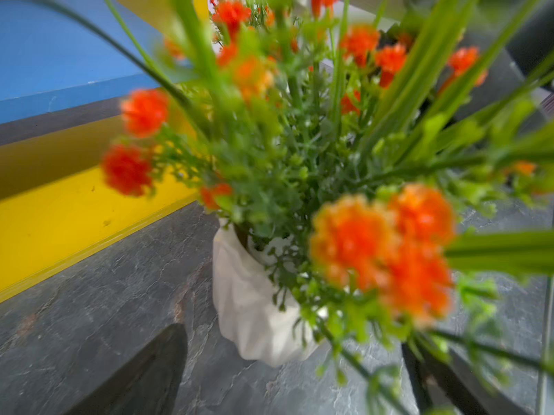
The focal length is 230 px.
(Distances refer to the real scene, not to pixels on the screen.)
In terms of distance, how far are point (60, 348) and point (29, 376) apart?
0.020 metres

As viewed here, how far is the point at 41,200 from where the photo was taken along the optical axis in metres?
0.260

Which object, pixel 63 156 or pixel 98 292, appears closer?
pixel 98 292

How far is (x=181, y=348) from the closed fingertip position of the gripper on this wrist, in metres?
0.046

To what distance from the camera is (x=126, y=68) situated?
0.588 ft

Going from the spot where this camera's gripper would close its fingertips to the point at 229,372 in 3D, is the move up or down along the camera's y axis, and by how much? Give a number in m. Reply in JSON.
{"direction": "down", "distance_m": 0.074}

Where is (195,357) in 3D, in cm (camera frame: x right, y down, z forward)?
(-6.5, 11.4, 19.4)

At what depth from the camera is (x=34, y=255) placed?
22.5cm

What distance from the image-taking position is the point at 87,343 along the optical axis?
194 mm

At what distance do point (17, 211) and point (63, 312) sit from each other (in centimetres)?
12.3

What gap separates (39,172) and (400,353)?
0.426 metres

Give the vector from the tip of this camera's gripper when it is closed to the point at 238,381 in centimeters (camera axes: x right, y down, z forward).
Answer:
(-3.5, 7.9, 9.0)

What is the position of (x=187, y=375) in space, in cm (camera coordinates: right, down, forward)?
(-6.9, 12.2, 18.6)

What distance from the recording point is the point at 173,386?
9.3 cm

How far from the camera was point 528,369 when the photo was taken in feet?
0.667

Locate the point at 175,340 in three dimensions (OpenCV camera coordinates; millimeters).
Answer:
(-41, 50, 97)

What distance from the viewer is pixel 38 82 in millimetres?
155

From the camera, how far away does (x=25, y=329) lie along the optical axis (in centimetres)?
19.7

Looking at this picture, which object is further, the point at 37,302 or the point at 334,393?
the point at 37,302

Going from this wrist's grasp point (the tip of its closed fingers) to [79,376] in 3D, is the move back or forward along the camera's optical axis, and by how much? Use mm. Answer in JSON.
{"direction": "forward", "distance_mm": 85}

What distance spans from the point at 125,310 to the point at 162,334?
15.4 centimetres

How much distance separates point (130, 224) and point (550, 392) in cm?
42.2

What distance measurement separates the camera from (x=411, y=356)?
0.079 meters

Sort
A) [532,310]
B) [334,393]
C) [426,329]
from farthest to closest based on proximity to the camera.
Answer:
[532,310], [334,393], [426,329]

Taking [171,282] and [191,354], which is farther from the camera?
[171,282]

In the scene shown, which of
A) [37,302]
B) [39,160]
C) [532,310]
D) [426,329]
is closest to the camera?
[426,329]

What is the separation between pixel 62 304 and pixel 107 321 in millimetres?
43
